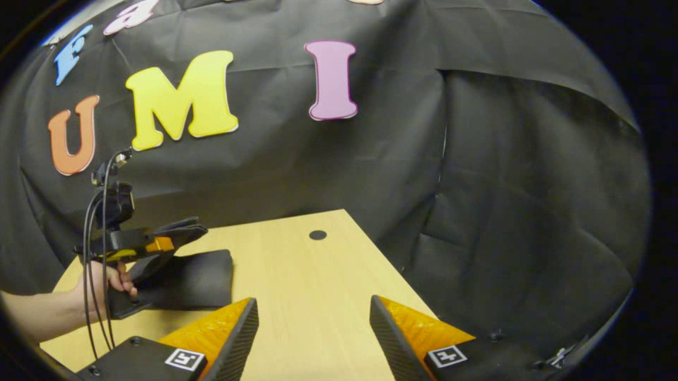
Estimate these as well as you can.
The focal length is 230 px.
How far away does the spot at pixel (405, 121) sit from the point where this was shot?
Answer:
80.0 cm, roughly.
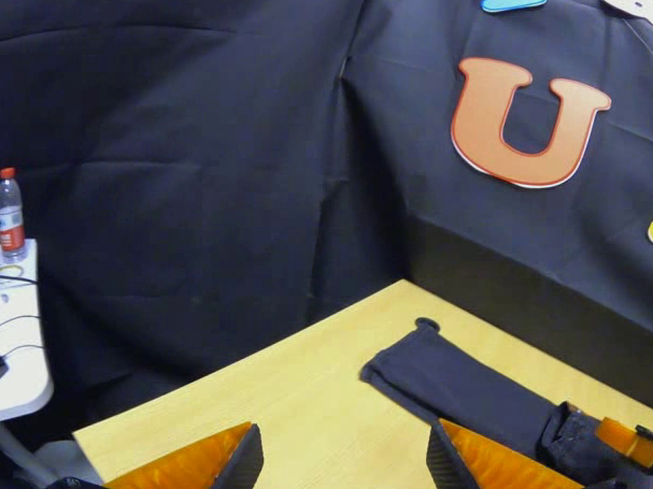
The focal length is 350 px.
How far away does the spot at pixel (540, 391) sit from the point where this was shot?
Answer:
47.7 cm, roughly.
